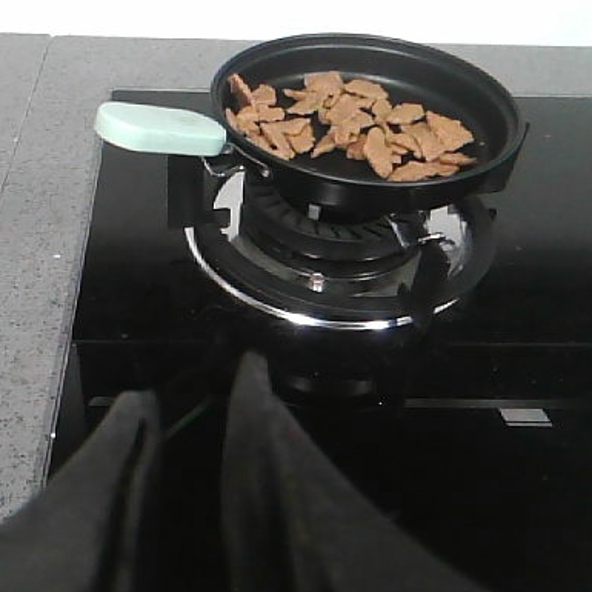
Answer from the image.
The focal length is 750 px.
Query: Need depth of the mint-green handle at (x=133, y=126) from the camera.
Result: That's 31.5 centimeters.
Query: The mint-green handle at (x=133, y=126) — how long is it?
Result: 6.1 centimeters or so.
